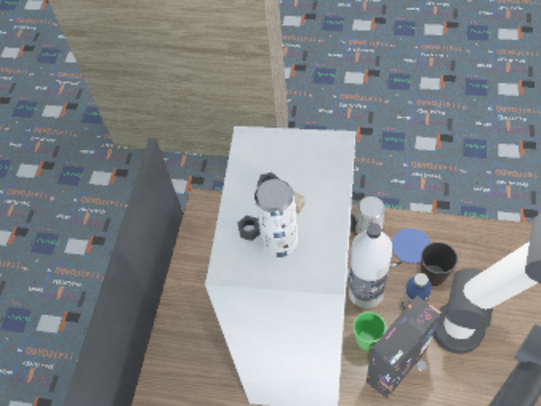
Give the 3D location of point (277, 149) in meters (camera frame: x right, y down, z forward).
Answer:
(0.012, -0.087, 1.076)

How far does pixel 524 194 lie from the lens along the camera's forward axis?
2.77 metres

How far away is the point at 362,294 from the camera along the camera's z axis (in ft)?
5.04

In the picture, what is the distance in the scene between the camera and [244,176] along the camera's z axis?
1.05 meters

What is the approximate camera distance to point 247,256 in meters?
0.97

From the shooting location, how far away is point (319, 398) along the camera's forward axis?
138.7 centimetres

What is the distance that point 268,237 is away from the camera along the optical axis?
0.92 meters

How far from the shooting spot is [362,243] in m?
1.39

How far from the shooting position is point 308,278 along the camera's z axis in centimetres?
94.5

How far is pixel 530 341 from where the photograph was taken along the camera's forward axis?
1.06 meters

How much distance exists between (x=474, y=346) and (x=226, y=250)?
0.78 m

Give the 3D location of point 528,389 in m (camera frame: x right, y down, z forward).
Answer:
(0.424, 0.306, 1.053)

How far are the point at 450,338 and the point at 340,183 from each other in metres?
0.66

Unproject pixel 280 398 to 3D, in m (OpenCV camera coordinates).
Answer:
(0.023, 0.435, 1.422)
